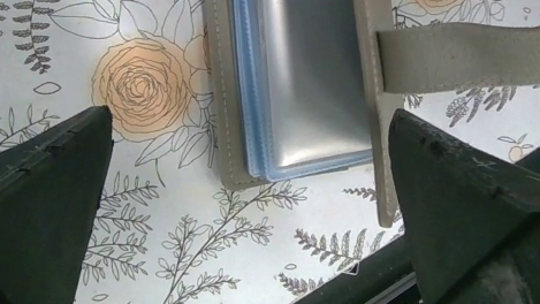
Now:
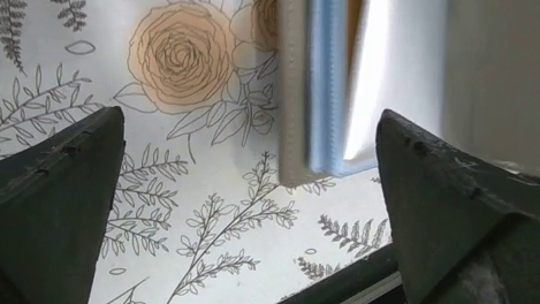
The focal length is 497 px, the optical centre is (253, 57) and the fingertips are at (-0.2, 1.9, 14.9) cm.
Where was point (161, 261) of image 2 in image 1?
[142, 285]
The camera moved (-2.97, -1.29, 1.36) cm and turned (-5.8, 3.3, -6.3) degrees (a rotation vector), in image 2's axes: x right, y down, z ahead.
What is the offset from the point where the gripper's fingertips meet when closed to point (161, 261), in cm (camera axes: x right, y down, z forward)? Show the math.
Match in image 1: (142, 285)
Lens distortion: small
With the camera's turn undone = (142, 285) rotated by (5.8, -3.3, 6.3) degrees = (95, 215)
Shift in x = 95 − 161 = -66 px
Pixels from centre = 95 − 253 = -158 px
Depth = (focal length × move right − pixels from centre × move ahead) / shift = (497 × (-2.97) − (-158) × 1.36) / (-66) = (-1476.09 − (-214.88)) / (-66) = -1261.21 / (-66) = 19.1 cm
Right of the camera = (x − centre x) × depth / focal length = (161 − 253) × 19.1 / 497 = -3.5 cm
Down from the camera = (y − centre y) × depth / focal length = (261 − 57) × 19.1 / 497 = 7.8 cm
Offset = (right, down, depth) − fingertips = (-3.5, 7.8, 19.1) − (-0.2, 1.9, 14.9) = (-3.3, 5.9, 4.2) cm
Between the fingers? no
